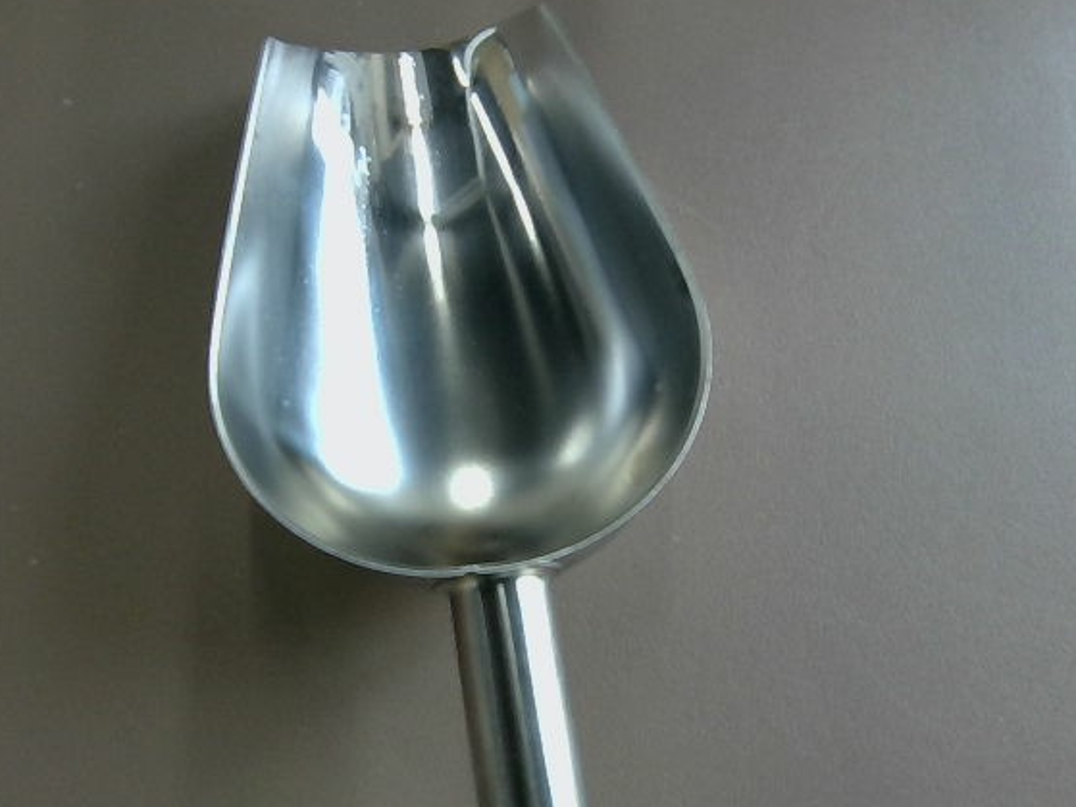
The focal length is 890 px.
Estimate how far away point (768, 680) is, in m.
0.199
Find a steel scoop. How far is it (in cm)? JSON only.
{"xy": [461, 343], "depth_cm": 19.3}
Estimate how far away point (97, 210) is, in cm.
22.6
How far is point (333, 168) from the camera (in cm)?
21.0
